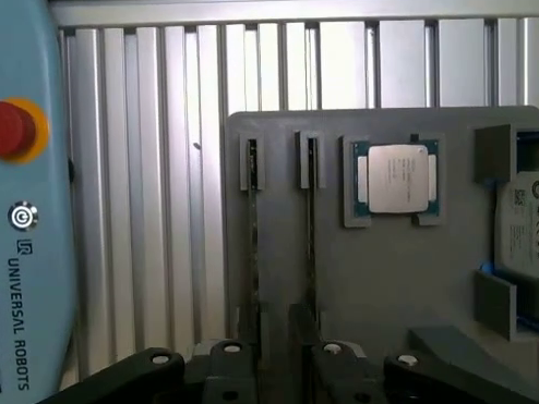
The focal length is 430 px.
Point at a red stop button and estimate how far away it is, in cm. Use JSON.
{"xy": [3, 127], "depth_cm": 22.2}
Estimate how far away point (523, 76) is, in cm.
28.1
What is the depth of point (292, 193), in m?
0.276
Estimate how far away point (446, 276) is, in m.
0.278
